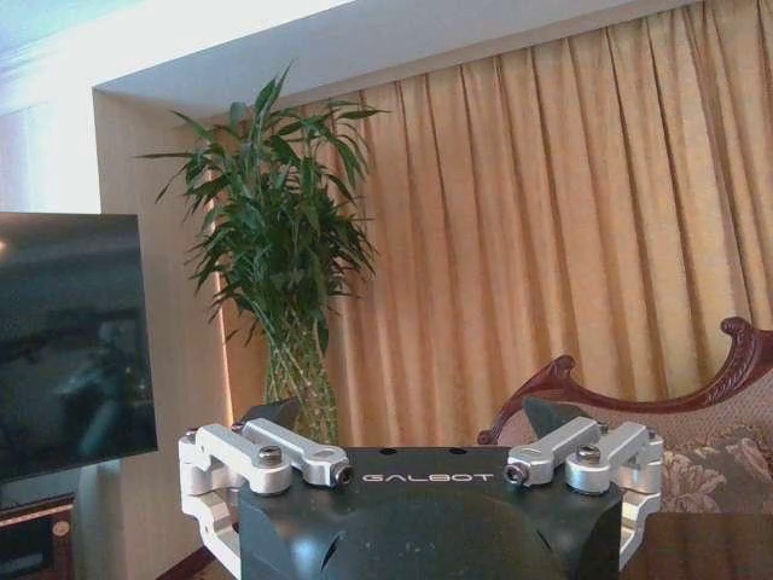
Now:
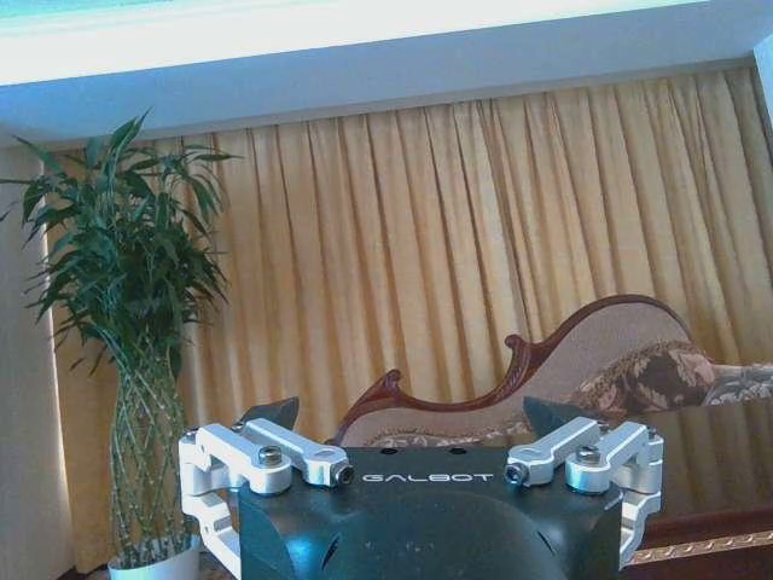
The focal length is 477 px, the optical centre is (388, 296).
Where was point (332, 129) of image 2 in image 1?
[490, 71]
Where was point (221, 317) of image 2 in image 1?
[371, 288]
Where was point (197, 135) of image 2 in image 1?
[345, 94]
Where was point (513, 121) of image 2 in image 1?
[739, 28]
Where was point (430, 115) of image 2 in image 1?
[615, 36]
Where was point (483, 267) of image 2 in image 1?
[685, 228]
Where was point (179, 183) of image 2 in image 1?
[323, 145]
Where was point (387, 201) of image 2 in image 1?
[556, 151]
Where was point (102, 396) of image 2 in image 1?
[261, 364]
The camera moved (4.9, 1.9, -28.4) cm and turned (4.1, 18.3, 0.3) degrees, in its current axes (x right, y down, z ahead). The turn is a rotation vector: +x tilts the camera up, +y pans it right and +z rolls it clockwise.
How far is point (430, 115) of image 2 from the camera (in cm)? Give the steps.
Same point in image 1: (615, 36)
Lens distortion: small
Corrected for the turn = (615, 36) rotated by (-4.1, -18.3, -0.3) degrees = (442, 98)
Shift in y = 98 − 115 = -17 px
Pixels from centre = 98 − 296 = -198 px
Depth = (focal length × move down − pixels from centre × move ahead) / shift = (477 × 1.9 − (-198) × (-28.4)) / (-17) = (906.3 − 5623.2) / (-17) = -4716.9 / (-17) = 277.5 cm
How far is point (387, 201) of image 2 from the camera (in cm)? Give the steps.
Same point in image 1: (556, 151)
Lens distortion: small
Corrected for the turn = (556, 151) rotated by (-4.1, -18.3, -0.3) degrees = (395, 194)
Shift in x = 395 − 387 = 8 px, too small to triangulate
Depth by eye ≈ 271.2 cm
